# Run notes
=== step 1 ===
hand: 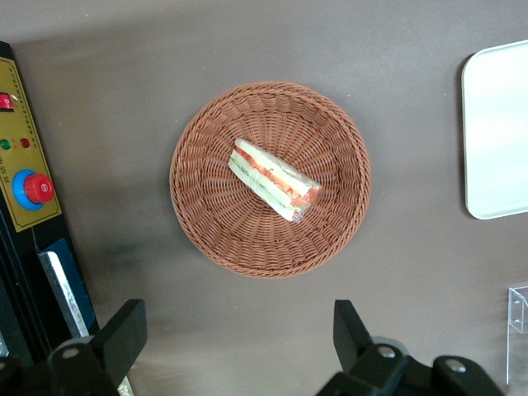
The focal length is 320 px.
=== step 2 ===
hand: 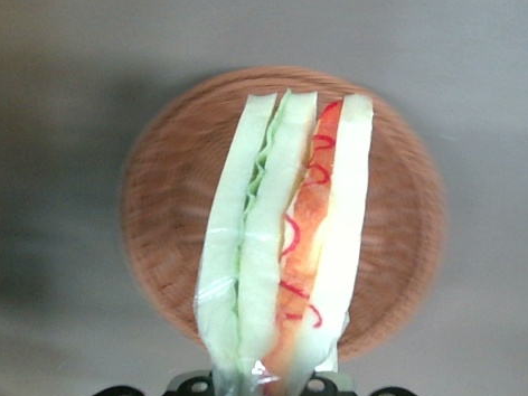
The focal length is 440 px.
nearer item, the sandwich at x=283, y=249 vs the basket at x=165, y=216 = the sandwich
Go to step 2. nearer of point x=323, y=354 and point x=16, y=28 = point x=323, y=354
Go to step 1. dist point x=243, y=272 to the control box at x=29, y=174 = 332 millimeters
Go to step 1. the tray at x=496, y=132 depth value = 496 millimeters
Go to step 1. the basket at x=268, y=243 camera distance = 538 millimeters
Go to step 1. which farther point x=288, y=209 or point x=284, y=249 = point x=284, y=249
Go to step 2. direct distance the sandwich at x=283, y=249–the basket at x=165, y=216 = 329 millimeters
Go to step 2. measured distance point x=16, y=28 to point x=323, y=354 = 433 millimeters
